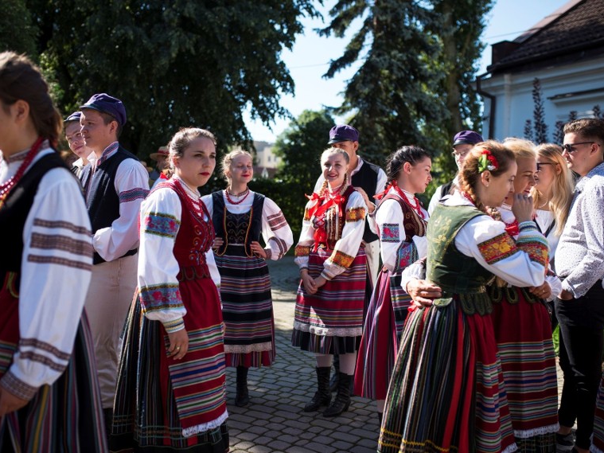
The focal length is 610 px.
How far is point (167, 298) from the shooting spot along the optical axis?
297 centimetres

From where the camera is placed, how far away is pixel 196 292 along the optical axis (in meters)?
3.24

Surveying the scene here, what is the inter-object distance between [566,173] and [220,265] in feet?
8.70

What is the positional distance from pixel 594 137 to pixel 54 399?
340 centimetres

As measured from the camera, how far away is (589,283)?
354 cm

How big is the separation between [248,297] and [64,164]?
2.89 metres

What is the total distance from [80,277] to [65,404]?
476 millimetres

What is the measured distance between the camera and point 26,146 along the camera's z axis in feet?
7.09

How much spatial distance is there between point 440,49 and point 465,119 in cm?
768

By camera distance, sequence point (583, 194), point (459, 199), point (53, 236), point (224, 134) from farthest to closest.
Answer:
point (224, 134)
point (583, 194)
point (459, 199)
point (53, 236)

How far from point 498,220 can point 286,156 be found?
17692 mm

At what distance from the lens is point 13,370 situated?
6.40 ft

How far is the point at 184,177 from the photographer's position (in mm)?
3368

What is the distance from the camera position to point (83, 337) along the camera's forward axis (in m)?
2.27

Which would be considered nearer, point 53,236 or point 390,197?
point 53,236

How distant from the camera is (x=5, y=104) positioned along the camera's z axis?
209 centimetres

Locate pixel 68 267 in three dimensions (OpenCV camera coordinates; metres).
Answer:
(-0.78, 0.14, 2.02)

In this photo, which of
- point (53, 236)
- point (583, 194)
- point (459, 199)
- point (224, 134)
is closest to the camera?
point (53, 236)

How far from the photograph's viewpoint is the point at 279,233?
5.10 m

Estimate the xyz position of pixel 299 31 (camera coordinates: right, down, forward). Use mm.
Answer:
(-69, -5621, 17531)

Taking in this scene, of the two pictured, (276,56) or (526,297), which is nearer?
(526,297)

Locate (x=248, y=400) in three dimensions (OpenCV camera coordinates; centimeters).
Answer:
(-43, 141, 496)

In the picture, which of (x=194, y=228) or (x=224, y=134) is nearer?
(x=194, y=228)
